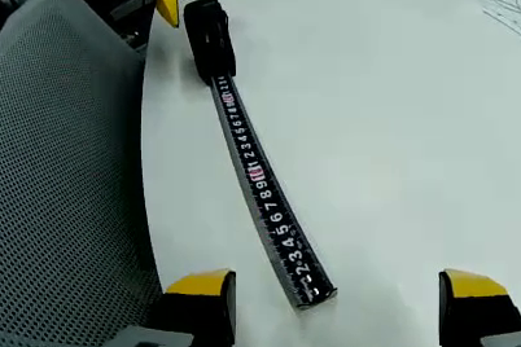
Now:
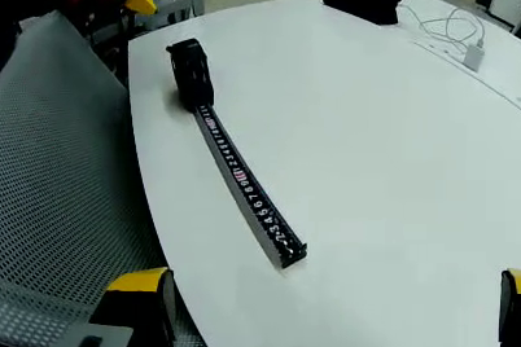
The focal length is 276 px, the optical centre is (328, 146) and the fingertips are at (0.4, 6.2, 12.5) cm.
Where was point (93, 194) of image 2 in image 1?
[86, 200]
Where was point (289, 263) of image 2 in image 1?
[310, 305]
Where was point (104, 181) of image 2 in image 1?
[101, 183]
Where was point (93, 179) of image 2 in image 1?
[89, 179]
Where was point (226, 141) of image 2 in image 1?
[244, 123]
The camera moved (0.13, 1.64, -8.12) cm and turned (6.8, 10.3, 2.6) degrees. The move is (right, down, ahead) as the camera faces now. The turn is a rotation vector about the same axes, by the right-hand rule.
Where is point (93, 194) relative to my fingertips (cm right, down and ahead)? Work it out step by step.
In image 1: (86, 200)
Lens distortion: too large to triangulate
Depth ≈ 19.1 cm
Right of the camera ≈ -22.7 cm
Down from the camera ≈ 4.7 cm
From the fingertips = (right, down, depth) - fingertips = (-22.7, 4.7, 19.1) - (0.4, 6.2, 12.5) = (-23.1, -1.5, 6.6) cm
Is that point where the fingertips would close? no
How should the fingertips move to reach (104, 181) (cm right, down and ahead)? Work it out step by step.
In image 1: (101, 183)
Lens distortion: too large to triangulate
Depth ≈ 21.7 cm
Right of the camera ≈ -23.6 cm
Down from the camera ≈ 3.8 cm
From the fingertips = (right, down, depth) - fingertips = (-23.6, 3.8, 21.7) - (0.4, 6.2, 12.5) = (-24.0, -2.4, 9.2) cm
Is that point where the fingertips would close? no
